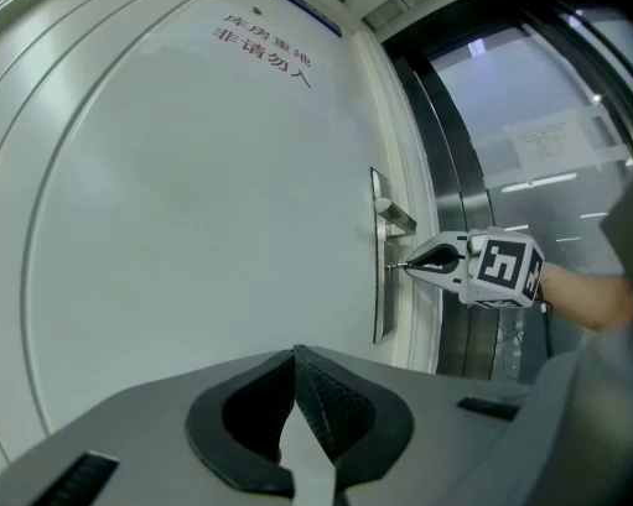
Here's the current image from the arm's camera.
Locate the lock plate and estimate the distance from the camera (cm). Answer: (379, 254), 33 centimeters
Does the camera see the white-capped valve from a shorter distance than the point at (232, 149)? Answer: I can't spot any white-capped valve.
